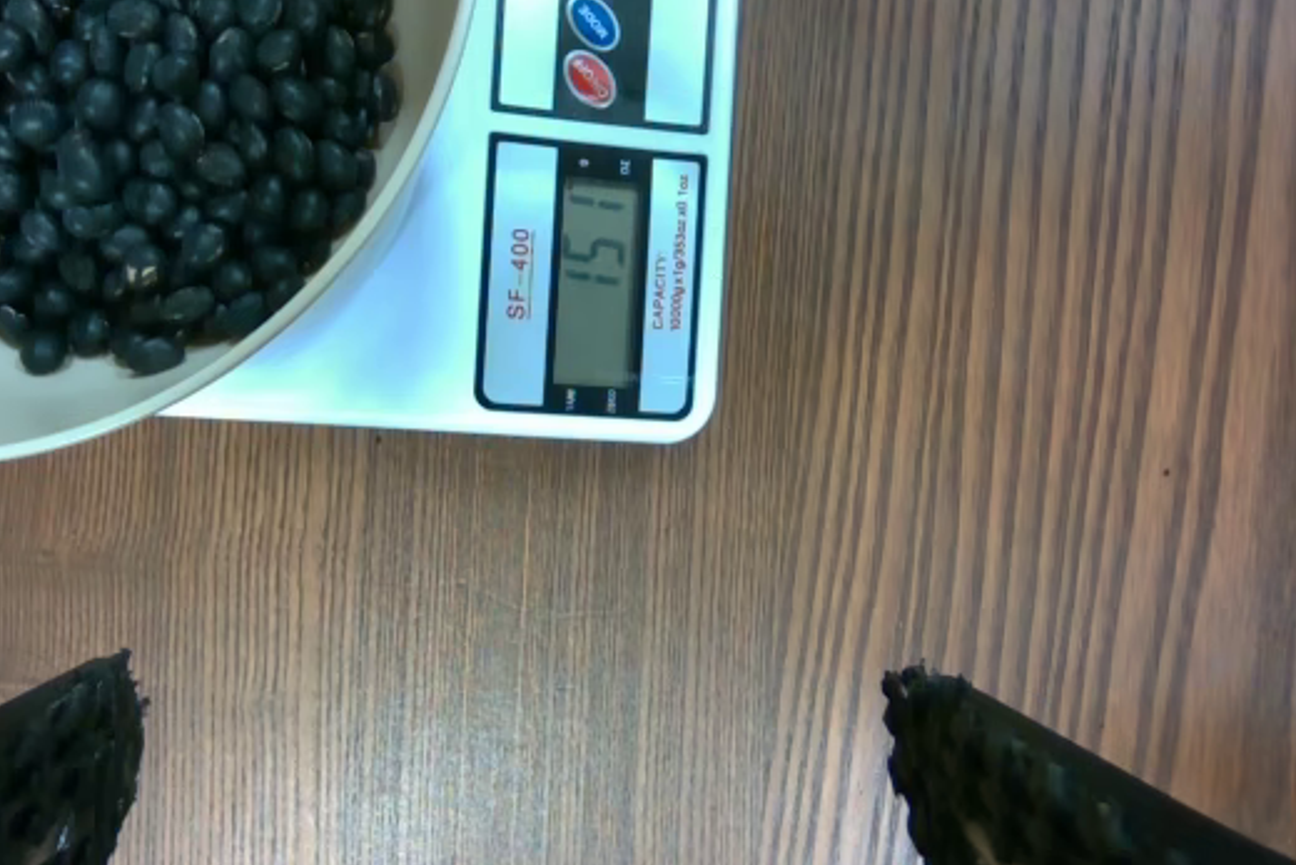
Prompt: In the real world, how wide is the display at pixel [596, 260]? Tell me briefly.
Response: Around 0.019 m across.

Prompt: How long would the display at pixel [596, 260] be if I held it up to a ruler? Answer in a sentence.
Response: I'd put the display at pixel [596, 260] at 0.050 m.

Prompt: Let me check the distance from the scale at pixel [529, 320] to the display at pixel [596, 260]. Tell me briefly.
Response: Close to 0.023 m.

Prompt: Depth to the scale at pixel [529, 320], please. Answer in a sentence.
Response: The depth is 0.200 m.

